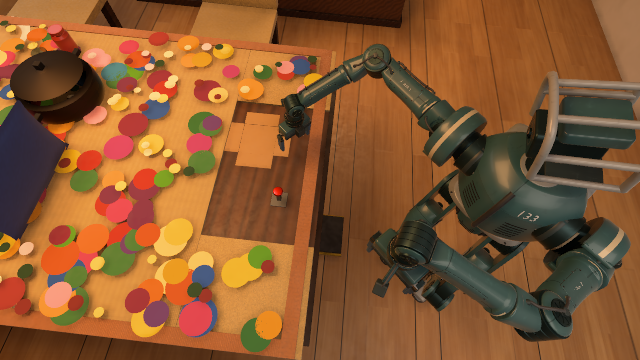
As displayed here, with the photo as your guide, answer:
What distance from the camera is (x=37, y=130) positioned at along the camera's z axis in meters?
1.18

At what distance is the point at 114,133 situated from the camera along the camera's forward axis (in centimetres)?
137.0

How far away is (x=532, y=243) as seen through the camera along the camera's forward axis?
2060 millimetres

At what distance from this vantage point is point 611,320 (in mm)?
1880

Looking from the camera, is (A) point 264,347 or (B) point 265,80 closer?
(A) point 264,347

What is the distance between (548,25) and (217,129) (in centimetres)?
306.2

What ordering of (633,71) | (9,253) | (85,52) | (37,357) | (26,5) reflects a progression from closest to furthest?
(9,253) → (85,52) → (37,357) → (26,5) → (633,71)

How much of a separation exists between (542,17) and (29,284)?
12.682ft

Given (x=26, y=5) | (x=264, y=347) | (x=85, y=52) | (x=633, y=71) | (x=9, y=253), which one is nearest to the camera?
(x=264, y=347)

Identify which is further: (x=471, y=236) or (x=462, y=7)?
(x=462, y=7)

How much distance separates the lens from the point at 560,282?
69.5 centimetres

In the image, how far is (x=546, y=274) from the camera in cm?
198.0

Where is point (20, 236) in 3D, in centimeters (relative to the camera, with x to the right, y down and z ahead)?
(-102.1, 19.3, 116.6)

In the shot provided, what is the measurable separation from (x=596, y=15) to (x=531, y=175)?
11.118 ft

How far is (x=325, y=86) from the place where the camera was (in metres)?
1.08

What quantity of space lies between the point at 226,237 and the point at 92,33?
4.029ft

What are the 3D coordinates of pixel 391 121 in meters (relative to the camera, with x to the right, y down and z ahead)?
(0.507, -0.415, 2.426)

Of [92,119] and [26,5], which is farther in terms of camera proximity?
[26,5]

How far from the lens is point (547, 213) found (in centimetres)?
81.0

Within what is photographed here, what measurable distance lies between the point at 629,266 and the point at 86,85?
2965 mm

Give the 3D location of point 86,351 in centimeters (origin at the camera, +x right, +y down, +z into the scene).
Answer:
(-117.3, 86.1, 171.8)

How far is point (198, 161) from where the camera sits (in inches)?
51.78

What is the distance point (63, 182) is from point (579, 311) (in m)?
2.57
